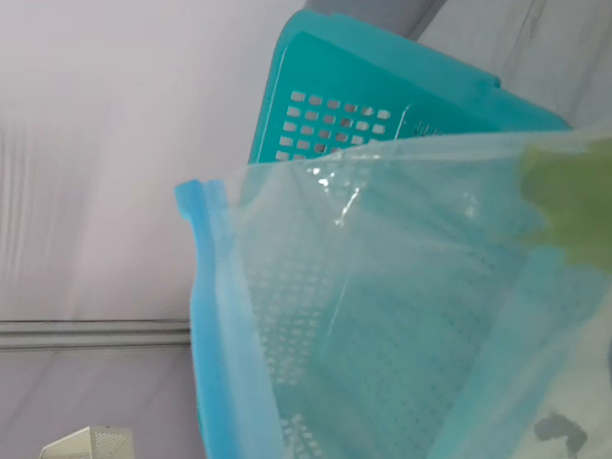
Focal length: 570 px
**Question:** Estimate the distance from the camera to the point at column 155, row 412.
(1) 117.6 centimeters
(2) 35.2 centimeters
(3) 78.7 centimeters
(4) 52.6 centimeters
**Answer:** 3

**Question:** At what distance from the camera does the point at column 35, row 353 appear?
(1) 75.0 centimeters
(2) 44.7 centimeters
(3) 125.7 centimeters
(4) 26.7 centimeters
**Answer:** 1

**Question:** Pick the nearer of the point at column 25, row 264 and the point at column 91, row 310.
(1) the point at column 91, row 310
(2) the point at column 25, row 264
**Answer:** 2

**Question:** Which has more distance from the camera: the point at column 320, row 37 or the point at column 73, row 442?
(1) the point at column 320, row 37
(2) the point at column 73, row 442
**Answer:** 2

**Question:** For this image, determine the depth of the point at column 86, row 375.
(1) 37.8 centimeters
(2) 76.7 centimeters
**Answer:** 2

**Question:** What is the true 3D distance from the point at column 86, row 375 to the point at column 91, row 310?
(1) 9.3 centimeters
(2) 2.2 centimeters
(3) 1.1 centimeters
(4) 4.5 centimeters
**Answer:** 1

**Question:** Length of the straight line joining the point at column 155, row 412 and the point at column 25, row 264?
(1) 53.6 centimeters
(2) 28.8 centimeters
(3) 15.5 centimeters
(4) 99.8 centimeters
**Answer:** 2

